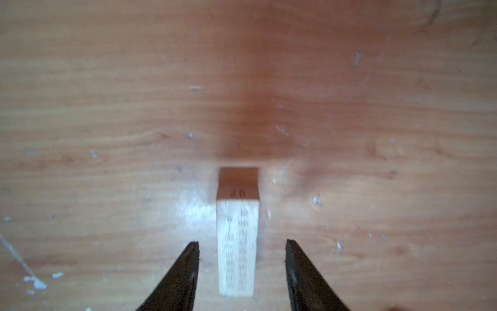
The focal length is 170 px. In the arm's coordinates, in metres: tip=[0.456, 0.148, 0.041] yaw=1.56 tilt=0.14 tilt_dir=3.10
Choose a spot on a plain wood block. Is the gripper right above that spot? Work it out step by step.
Plain wood block: at (236, 242)
Where the gripper would land: (244, 239)
Error right in the image ~ -0.005 m
Error up in the image ~ -0.002 m
Image right, in the arm's axes = (cos(yaw), sin(yaw)) = (cos(1.56), sin(1.56)) = (0.011, 1.000)
Image up, in the arm's axes = (-sin(yaw), cos(yaw)) = (-1.000, 0.011)
Move = error right * image right + error up * image up = -0.005 * (0.011, 1.000) + (-0.002) * (-1.000, 0.011) = (0.002, -0.005) m
Goal = tip + move = (0.456, 0.148) + (0.002, -0.005) = (0.458, 0.143) m
Length of the move = sqrt(0.002**2 + (-0.005)**2) = 0.005 m
Lined up (within 0.02 m)? 0.005 < 0.02, so yes
